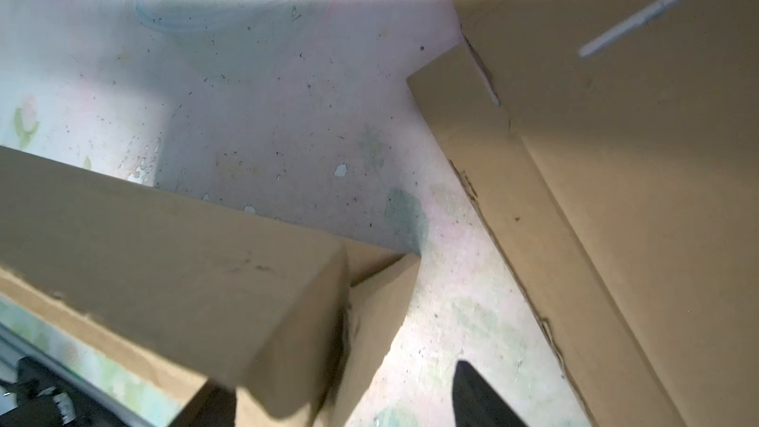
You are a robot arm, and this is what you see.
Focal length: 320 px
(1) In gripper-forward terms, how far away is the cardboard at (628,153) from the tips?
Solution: Roughly 12cm.
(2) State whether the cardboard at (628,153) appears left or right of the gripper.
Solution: Right.
